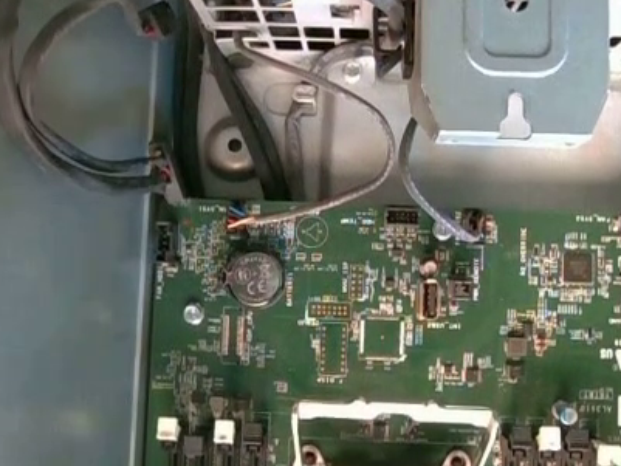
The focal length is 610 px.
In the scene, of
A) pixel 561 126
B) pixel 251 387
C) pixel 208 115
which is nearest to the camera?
pixel 561 126

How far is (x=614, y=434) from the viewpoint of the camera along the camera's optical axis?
0.222m

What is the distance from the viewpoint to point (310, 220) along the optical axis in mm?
238

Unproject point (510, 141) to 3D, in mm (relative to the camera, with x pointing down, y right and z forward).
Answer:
(-24, 53, 158)

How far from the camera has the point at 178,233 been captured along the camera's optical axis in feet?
0.793

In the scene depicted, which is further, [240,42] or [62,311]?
[240,42]

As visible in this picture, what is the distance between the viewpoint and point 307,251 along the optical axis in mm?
237

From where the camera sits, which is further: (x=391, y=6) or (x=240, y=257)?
(x=240, y=257)

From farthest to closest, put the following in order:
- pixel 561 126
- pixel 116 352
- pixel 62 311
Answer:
pixel 116 352 → pixel 62 311 → pixel 561 126

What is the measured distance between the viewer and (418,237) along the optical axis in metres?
0.234

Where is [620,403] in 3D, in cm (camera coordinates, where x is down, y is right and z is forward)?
(6.4, 11.7, 22.3)

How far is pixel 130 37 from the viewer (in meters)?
0.217

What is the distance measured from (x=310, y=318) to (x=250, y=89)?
101 millimetres

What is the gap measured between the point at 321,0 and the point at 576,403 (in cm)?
17.3

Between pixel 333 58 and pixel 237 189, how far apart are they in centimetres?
6.7

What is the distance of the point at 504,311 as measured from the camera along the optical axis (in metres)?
0.229

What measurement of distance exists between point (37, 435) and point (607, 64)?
17.7cm

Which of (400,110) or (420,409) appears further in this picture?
(400,110)

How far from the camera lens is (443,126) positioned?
154mm

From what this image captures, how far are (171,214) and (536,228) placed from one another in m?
0.142

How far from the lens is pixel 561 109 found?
5.99 inches

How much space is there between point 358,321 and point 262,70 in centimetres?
11.4

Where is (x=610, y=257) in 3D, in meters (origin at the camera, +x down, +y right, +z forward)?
(0.009, 0.115, 0.227)
